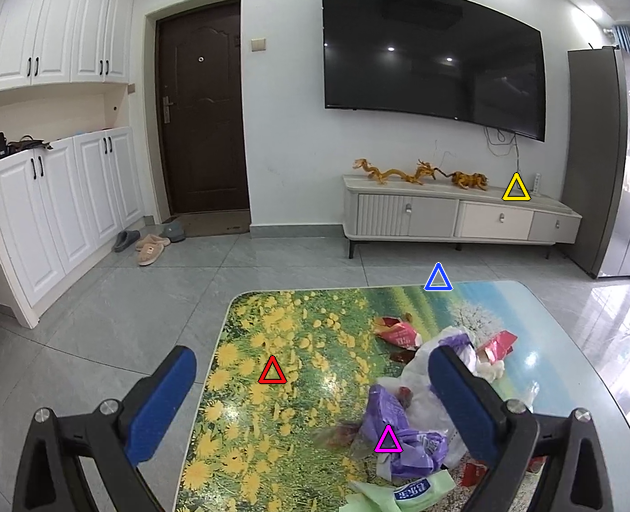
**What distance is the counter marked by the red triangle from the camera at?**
Somewhere near 0.33 m.

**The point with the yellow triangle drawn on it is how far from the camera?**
About 1.60 m from the camera.

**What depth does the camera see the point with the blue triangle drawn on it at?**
Around 1.38 m.

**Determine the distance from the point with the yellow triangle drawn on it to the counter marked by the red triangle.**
They're about 2.09 m apart.

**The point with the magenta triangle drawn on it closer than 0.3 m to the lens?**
Yes.

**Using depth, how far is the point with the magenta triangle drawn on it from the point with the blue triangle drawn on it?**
roughly 1.31 m

